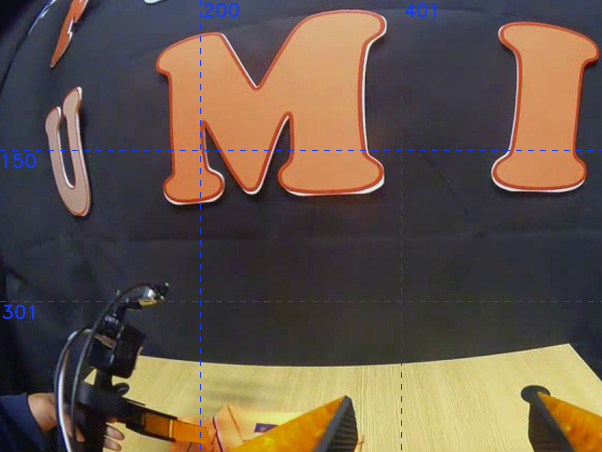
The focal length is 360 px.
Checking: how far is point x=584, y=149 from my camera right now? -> 15.2 inches
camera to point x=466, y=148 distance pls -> 17.1 inches
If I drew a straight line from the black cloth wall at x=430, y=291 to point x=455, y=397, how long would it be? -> 8.3 inches
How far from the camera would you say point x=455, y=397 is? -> 18.2 inches
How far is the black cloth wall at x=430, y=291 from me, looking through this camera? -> 20.7 inches
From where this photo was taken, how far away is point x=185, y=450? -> 16.3 inches
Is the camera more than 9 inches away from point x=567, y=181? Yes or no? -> Yes
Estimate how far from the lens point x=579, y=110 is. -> 14.6 inches
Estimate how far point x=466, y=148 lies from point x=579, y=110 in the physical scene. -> 7.9 inches
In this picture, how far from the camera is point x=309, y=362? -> 24.9 inches
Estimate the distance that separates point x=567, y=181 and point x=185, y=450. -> 30.1 inches
